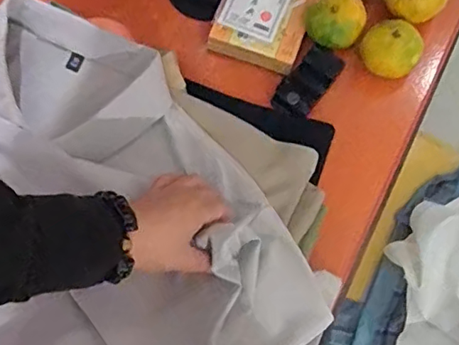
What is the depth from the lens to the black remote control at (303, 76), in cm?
56.4
